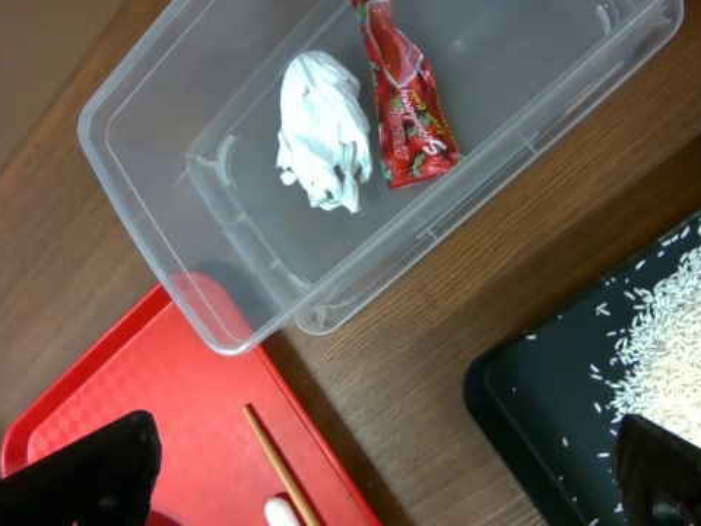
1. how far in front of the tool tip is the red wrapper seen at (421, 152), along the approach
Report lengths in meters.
Approx. 0.232 m
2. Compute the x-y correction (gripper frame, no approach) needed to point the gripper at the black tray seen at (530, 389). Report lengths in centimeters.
9.3 cm right, 13.1 cm down
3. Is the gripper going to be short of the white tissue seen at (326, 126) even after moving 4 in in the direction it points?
Yes
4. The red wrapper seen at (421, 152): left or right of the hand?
Right
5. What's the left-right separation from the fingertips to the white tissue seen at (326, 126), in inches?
1.6 in left
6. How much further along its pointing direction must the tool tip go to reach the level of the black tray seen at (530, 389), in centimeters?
Approx. 17.3 cm
